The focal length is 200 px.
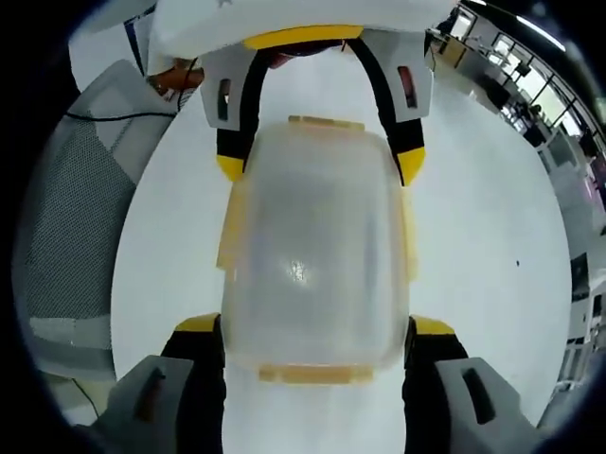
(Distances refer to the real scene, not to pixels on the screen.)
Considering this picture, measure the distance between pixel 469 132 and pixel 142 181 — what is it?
588 mm

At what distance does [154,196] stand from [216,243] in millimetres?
116

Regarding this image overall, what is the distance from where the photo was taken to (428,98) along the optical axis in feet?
0.246

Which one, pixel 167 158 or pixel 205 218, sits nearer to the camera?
pixel 205 218

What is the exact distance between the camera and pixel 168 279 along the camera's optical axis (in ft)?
0.535

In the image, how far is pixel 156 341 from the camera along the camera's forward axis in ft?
0.456

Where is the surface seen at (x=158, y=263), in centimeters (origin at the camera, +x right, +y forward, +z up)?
(-16.1, 16.7, -3.5)

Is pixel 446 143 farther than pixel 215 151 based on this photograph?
Yes

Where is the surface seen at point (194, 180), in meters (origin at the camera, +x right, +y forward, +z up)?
(-0.134, 0.201, 0.058)

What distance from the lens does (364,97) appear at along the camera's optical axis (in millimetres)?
272

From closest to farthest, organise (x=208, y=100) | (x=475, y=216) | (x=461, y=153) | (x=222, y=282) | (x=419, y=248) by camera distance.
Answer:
(x=208, y=100) < (x=222, y=282) < (x=419, y=248) < (x=475, y=216) < (x=461, y=153)

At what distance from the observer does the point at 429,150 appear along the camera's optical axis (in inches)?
9.58

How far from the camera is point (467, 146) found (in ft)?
0.871

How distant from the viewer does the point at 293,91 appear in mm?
265

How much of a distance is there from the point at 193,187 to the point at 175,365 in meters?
0.195

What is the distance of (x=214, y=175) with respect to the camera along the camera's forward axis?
0.204 meters

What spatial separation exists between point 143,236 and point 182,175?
89 mm
